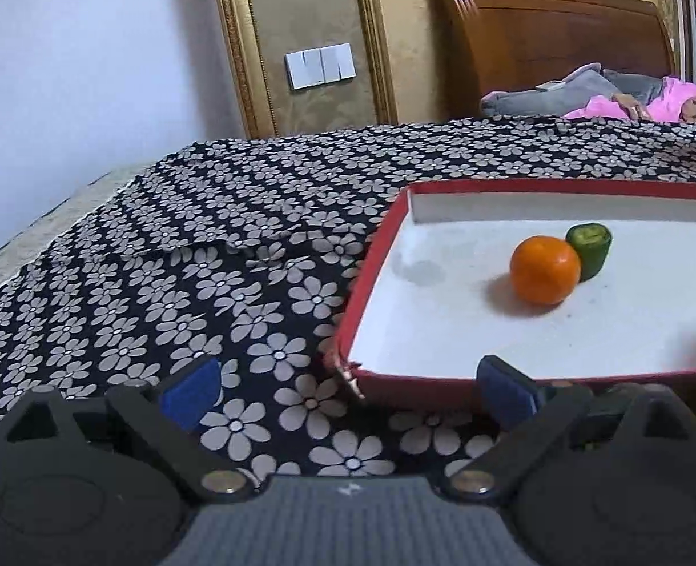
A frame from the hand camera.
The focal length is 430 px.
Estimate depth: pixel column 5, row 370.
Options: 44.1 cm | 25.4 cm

25.4 cm

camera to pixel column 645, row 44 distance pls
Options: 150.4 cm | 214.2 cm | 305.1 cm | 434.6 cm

150.4 cm

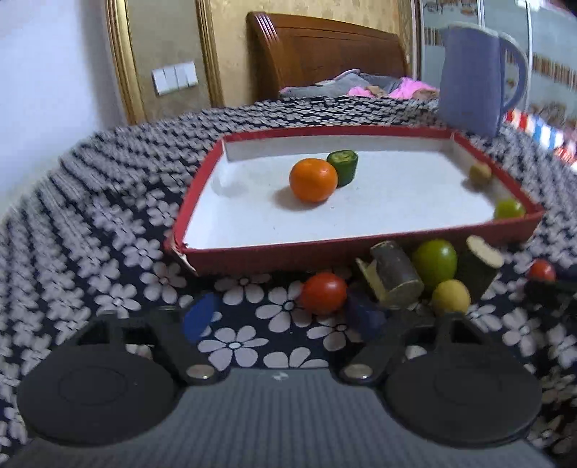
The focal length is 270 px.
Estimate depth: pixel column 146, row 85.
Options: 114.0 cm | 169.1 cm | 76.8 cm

76.8 cm

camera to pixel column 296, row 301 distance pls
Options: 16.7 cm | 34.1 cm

16.7 cm

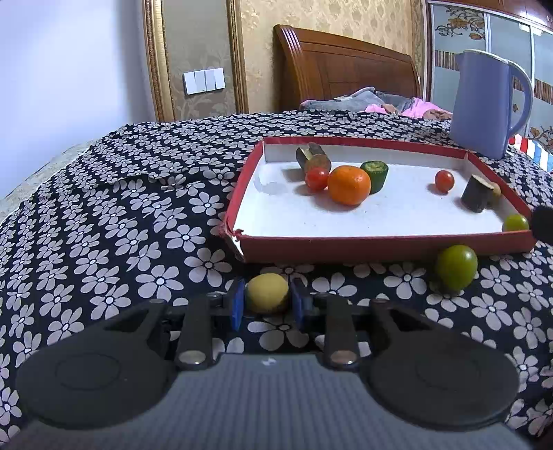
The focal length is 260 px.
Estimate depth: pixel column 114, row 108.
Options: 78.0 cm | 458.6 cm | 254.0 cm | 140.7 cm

78.0 cm

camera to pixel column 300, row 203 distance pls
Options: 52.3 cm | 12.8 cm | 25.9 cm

25.9 cm

